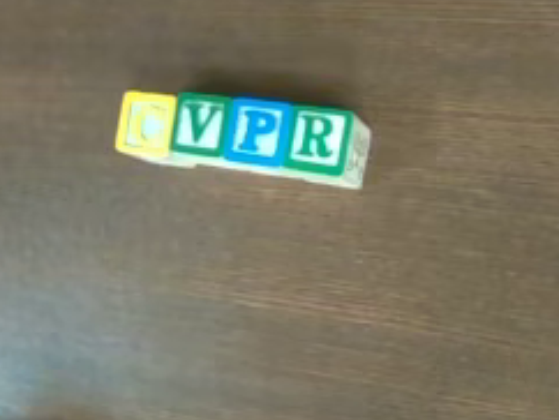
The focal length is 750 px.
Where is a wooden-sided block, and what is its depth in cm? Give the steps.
Location: (329, 144)
Edge pixels: (290, 139), (365, 152)
Apparent size = sqrt((365 - 290)**2 + (152 - 139)**2) = 76 px
Real size ~ 3.5 cm
Distance = focal length * real size / apparent size = 750 * 3.5 / 76 = 34.5 cm
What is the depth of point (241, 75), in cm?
38.7
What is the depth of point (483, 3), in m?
0.353
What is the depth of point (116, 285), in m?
0.406
